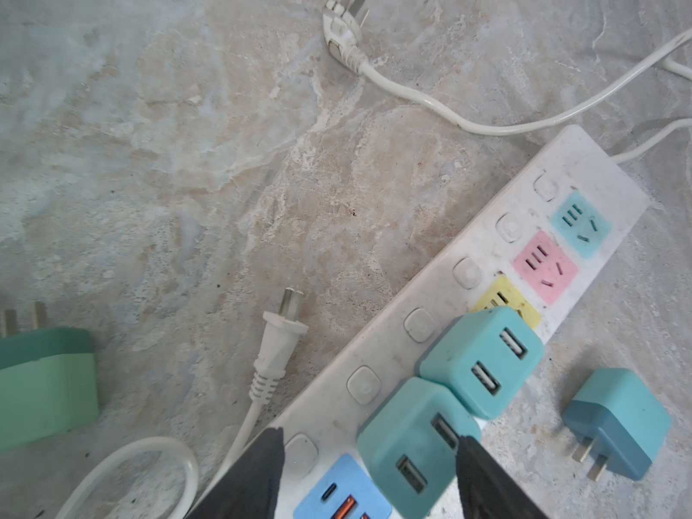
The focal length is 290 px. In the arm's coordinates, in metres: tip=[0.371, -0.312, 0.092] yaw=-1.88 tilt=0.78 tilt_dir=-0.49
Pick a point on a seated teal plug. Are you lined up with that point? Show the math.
Seated teal plug: at (413, 450)
Spot straight below the gripper: (355, 413)
Gap right in the image: about 0.016 m
Gap up in the image: about -0.007 m
Image right, in the arm's axes = (cos(yaw), sin(yaw)) = (cos(-1.88), sin(-1.88)) = (-0.304, -0.953)
Image up, in the arm's axes = (-sin(yaw), cos(yaw)) = (0.953, -0.304)
Move = gap right * image right + gap up * image up = 0.016 * (-0.304, -0.953) + (-0.007) * (0.953, -0.304) = (-0.012, -0.013) m
New position = tip + move = (0.371, -0.312) + (-0.012, -0.013) = (0.359, -0.325) m
Length of the move = sqrt((-0.012)^2 + (-0.013)^2) = 0.018 m
Lined up (within 0.02 m)? 0.018 < 0.02, so yes
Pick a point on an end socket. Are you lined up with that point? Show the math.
End socket: at (579, 225)
Spot straight below the gripper: (355, 413)
Gap right in the image: about 0.143 m
Gap up in the image: about 0.100 m
Image right, in the arm's axes = (cos(yaw), sin(yaw)) = (cos(-1.88), sin(-1.88)) = (-0.304, -0.953)
Image up, in the arm's axes = (-sin(yaw), cos(yaw)) = (0.953, -0.304)
Move = gap right * image right + gap up * image up = 0.143 * (-0.304, -0.953) + 0.100 * (0.953, -0.304) = (0.052, -0.167) m
New position = tip + move = (0.371, -0.312) + (0.052, -0.167) = (0.423, -0.479) m
Length of the move = sqrt(0.052^2 + (-0.167)^2) = 0.175 m
Lined up (within 0.02 m)? 0.175 >= 0.02, so no
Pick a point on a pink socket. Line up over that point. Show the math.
Pink socket: at (546, 267)
Spot straight below the gripper: (355, 413)
Gap right in the image: about 0.114 m
Gap up in the image: about 0.073 m
Image right, in the arm's axes = (cos(yaw), sin(yaw)) = (cos(-1.88), sin(-1.88)) = (-0.304, -0.953)
Image up, in the arm's axes = (-sin(yaw), cos(yaw)) = (0.953, -0.304)
Move = gap right * image right + gap up * image up = 0.114 * (-0.304, -0.953) + 0.073 * (0.953, -0.304) = (0.035, -0.131) m
New position = tip + move = (0.371, -0.312) + (0.035, -0.131) = (0.406, -0.443) m
Length of the move = sqrt(0.035^2 + (-0.131)^2) = 0.136 m
Lined up to begin with (within 0.02 m)? 0.136 >= 0.02, so no
